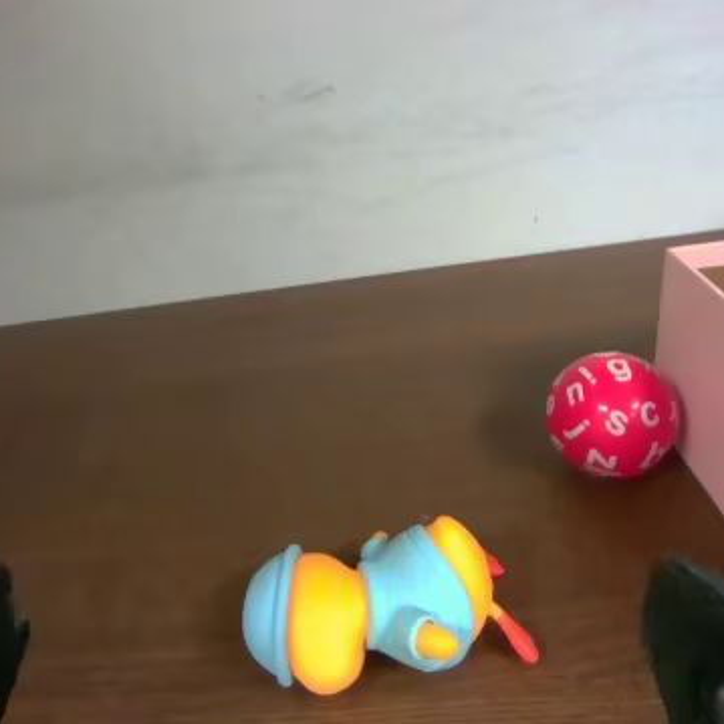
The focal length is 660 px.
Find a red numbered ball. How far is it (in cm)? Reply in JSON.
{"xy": [612, 400], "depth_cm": 31.8}
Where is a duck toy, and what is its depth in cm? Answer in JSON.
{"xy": [406, 606], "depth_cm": 24.9}
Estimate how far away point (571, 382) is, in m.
0.333
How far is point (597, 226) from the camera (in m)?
0.604
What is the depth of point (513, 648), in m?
0.267
